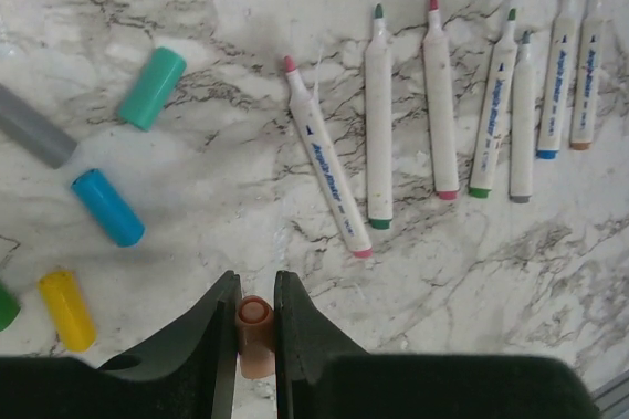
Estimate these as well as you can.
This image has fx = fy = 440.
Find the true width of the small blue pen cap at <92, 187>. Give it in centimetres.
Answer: 1.3
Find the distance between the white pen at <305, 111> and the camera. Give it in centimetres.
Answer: 19.4
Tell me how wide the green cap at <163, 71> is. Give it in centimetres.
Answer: 1.2
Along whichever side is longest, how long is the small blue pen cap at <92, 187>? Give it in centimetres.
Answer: 3.2
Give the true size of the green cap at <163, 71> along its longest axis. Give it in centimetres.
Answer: 3.1
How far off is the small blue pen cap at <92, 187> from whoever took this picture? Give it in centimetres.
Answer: 15.7
